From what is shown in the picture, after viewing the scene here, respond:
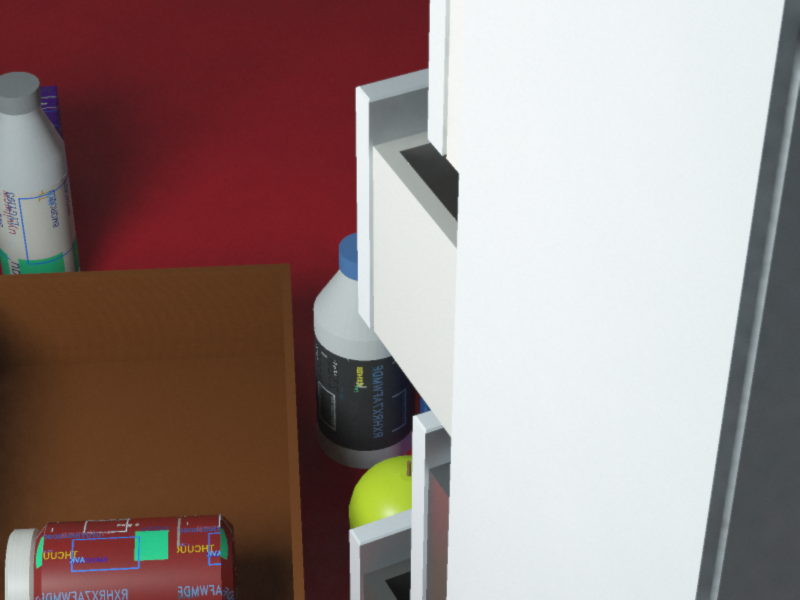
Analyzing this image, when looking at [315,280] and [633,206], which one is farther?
[315,280]

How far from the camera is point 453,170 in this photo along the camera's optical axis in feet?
2.737

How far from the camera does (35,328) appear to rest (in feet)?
4.150

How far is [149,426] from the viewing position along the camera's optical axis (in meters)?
1.241

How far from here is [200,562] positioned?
41.57 inches

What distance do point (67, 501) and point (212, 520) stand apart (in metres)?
0.149

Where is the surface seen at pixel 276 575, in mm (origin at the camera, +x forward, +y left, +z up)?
(1146, 71, -159)

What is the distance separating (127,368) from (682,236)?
773 millimetres

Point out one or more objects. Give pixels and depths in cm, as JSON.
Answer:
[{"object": "bottle", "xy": [357, 377], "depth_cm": 117.0}]

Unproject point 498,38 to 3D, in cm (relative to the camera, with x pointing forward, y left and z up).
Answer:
(63.2, -3.1, 8.3)

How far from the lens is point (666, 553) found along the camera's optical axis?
0.624 meters

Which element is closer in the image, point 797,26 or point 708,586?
point 797,26

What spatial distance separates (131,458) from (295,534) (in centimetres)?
18.5

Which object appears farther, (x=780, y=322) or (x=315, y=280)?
(x=315, y=280)

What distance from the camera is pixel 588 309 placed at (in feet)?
2.056

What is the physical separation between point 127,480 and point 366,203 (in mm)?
424

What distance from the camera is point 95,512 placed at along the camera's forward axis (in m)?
1.184

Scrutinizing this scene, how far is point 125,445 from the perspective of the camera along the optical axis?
48.35 inches
